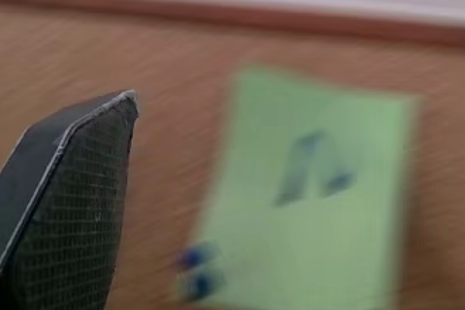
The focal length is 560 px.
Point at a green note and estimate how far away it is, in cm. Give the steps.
Position in the image: (303, 215)
Endpoints: (214, 184), (402, 220)
Apparent size = sqrt((402 - 214)^2 + (220 - 184)^2) = 191 px
Real size: about 5.5 cm
Depth = focal length * real size / apparent size = 560 * 5.5 / 191 = 16.1 cm
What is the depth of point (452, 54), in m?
0.21
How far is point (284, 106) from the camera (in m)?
0.19
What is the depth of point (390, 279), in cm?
14.1
